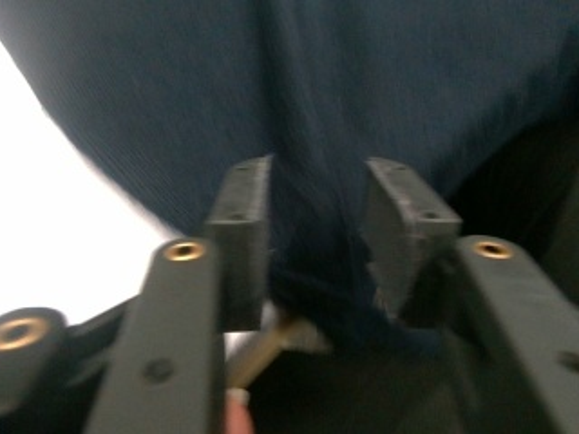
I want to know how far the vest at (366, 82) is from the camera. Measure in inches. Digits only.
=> 7
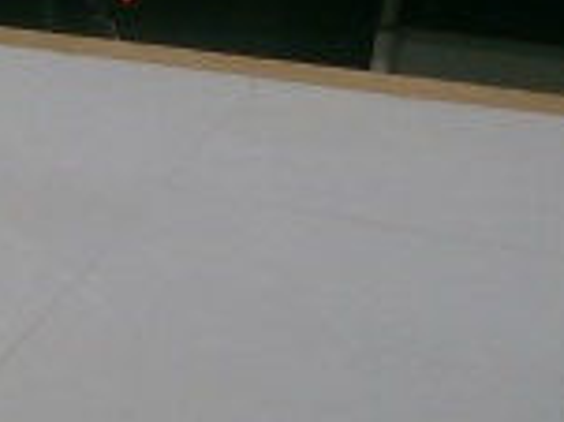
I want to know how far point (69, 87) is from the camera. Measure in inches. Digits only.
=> 17
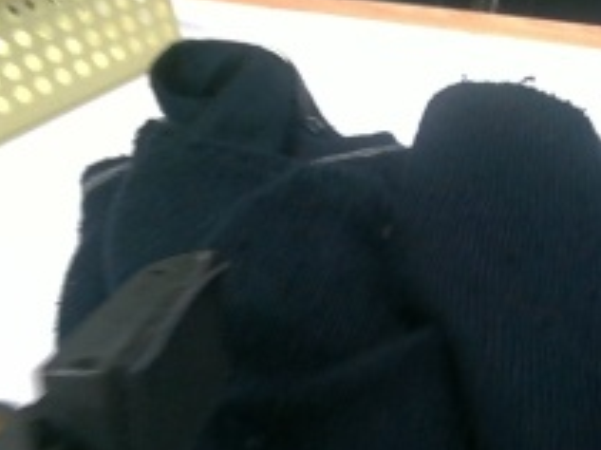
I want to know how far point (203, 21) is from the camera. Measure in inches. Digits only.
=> 22
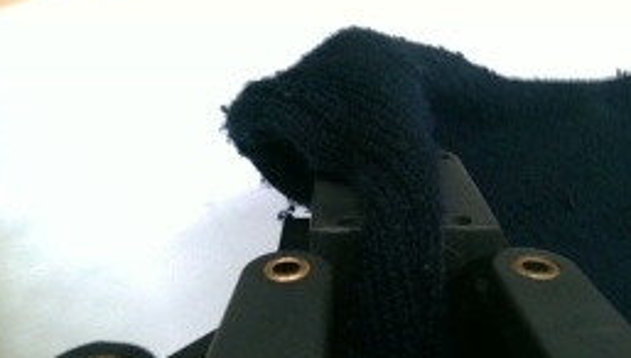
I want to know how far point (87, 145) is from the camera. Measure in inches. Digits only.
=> 9
